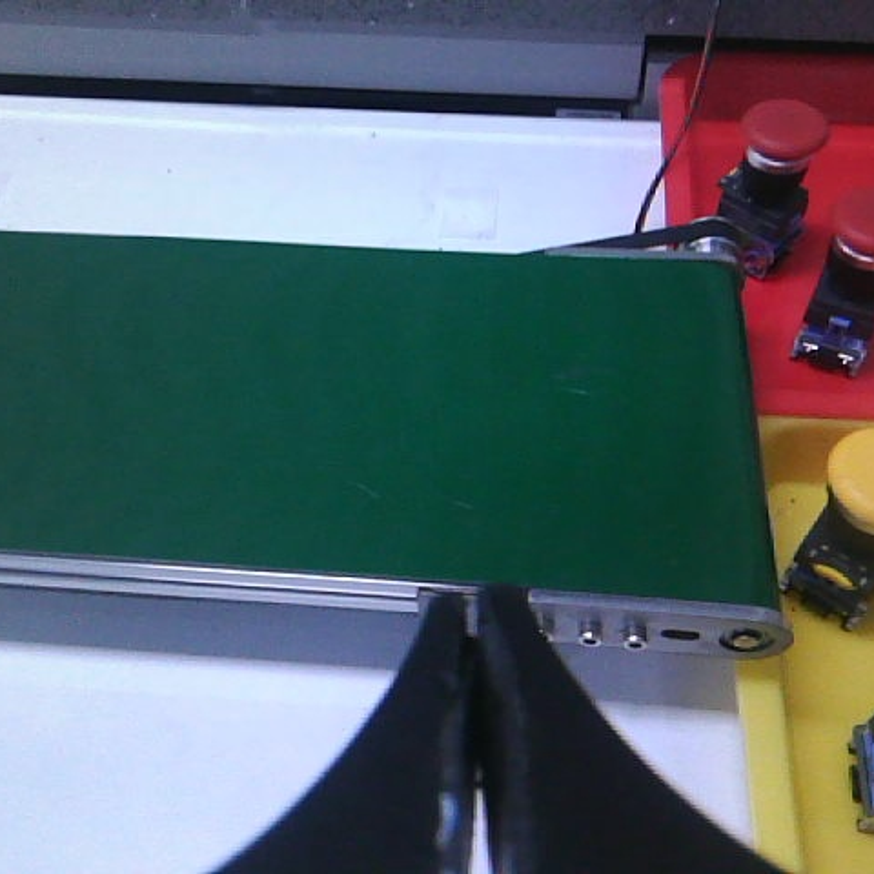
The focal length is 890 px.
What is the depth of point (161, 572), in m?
0.286
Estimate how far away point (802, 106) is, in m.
0.405
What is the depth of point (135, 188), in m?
0.509
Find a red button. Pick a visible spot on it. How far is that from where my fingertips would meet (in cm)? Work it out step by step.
Where the fingertips would meet: pixel (491, 661), depth ≈ 11.7 cm
Red button: pixel (783, 128), depth ≈ 39.9 cm
Forward = object depth - fingertip depth = 39.9 - 11.7 = 28.2 cm
Right of the fingertips ≈ 13.6 cm
Down from the fingertips ≈ -15.9 cm
Total distance = √(forward² + right² + down²) = √(28.2² + 13.6² + (-15.9)²) = 35.1 cm
